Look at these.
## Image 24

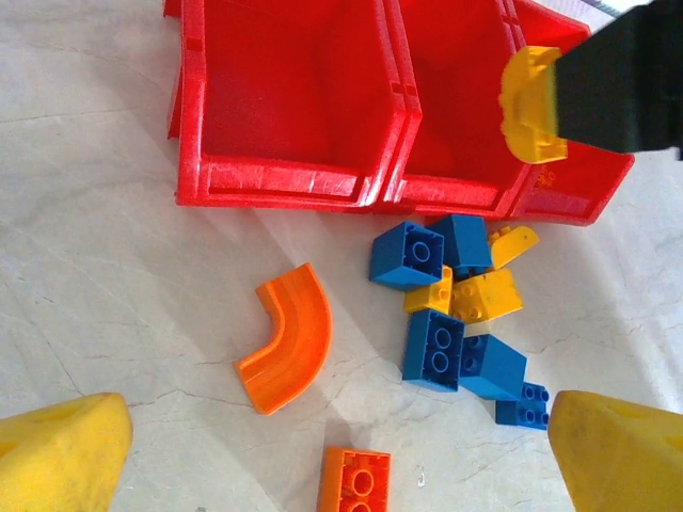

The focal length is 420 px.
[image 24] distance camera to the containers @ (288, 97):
30 centimeters
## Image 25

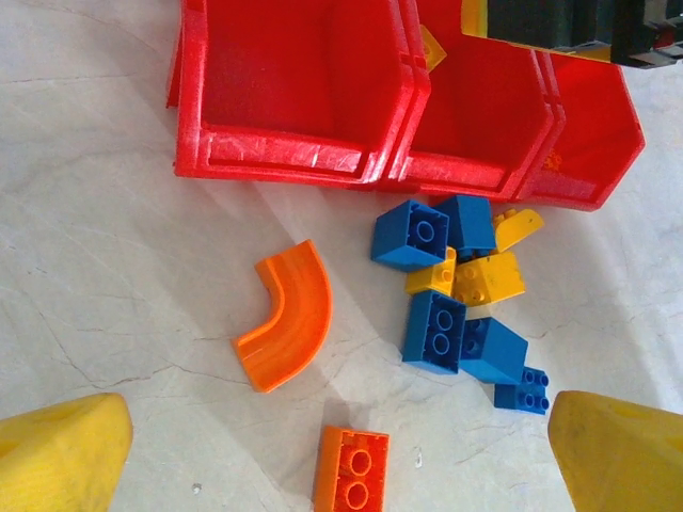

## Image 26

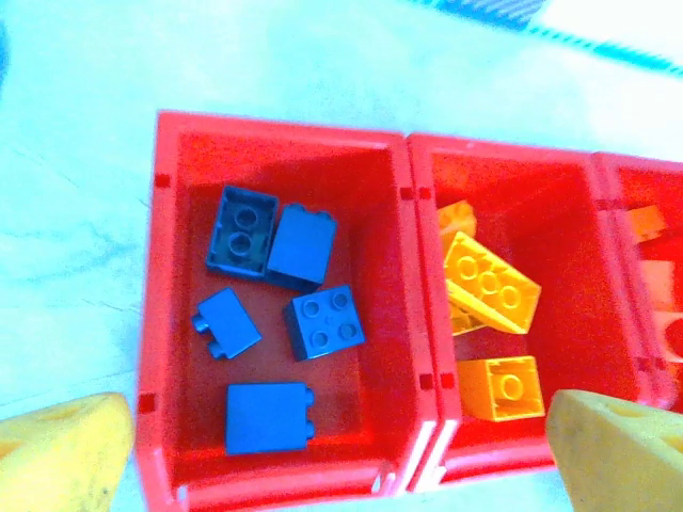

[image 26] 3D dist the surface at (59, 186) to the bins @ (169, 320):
14 centimeters
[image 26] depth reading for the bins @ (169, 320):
16 centimeters
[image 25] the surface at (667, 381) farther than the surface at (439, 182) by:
14 centimeters
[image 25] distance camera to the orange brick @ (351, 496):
22 centimeters
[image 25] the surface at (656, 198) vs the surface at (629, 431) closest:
The surface at (629, 431)
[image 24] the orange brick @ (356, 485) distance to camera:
23 centimeters
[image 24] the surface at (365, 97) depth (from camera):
26 centimeters
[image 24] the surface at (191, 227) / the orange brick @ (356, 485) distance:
17 centimeters
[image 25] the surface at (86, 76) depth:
23 centimeters
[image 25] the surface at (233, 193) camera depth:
25 centimeters
